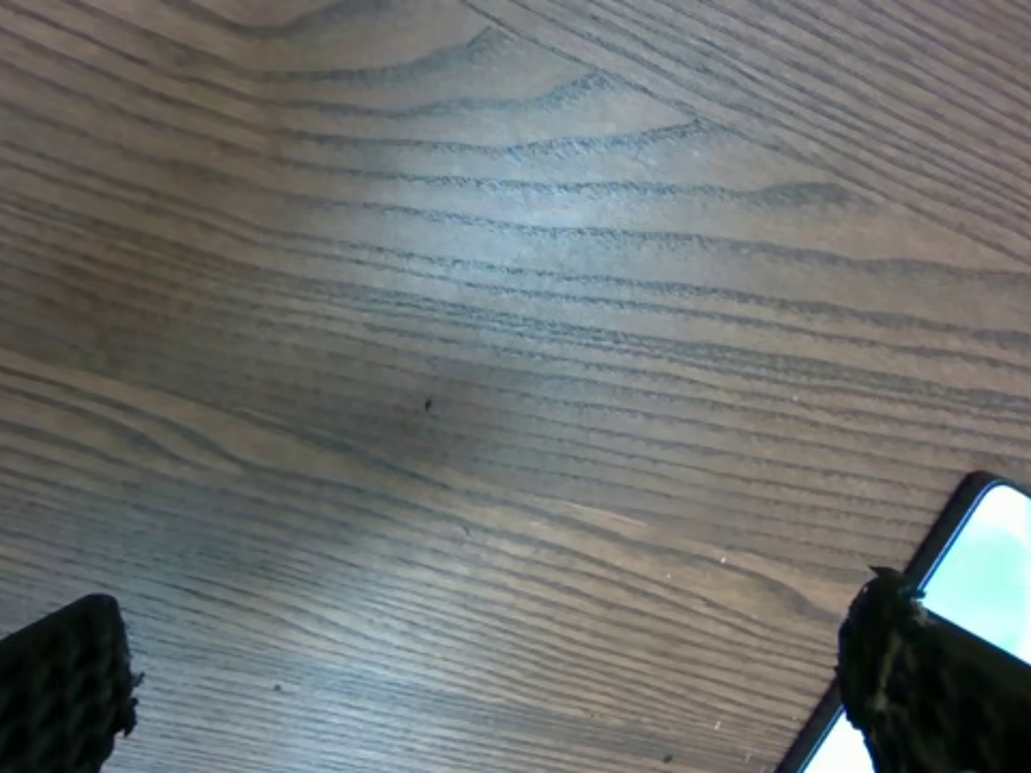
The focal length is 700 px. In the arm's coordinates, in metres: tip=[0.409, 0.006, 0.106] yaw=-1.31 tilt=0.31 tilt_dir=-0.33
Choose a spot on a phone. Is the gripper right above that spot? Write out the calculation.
Phone: pixel (1017, 570)
Going straight down, the gripper lands at: (399, 426)
Gap right in the picture ≈ 0.215 m
Gap up in the picture ≈ -0.058 m
Picture right, in the arm's axes = (cos(yaw), sin(yaw)) = (cos(-1.31), sin(-1.31)) = (0.258, -0.966)
Picture up, in the arm's axes = (-sin(yaw), cos(yaw)) = (0.966, 0.258)
Move = gap right × picture right + gap up × picture up = 0.215 × (0.258, -0.966) + (-0.058) × (0.966, 0.258) = (-0.001, -0.223) m
New position = tip + move = (0.409, 0.006) + (-0.001, -0.223) = (0.408, -0.217) m
Length of the move = √((-0.001)² + (-0.223)²) = 0.223 m
Lined up (within 0.02 m)? 0.223 ≥ 0.02, so no
